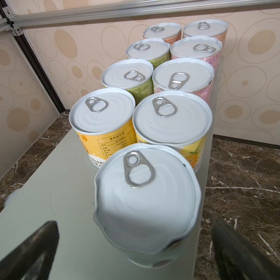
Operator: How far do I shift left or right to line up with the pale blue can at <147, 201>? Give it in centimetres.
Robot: right by 1.0 cm
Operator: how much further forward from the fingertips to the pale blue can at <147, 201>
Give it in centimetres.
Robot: approximately 1.4 cm
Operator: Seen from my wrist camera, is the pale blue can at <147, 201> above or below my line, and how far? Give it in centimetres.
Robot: up by 0.6 cm
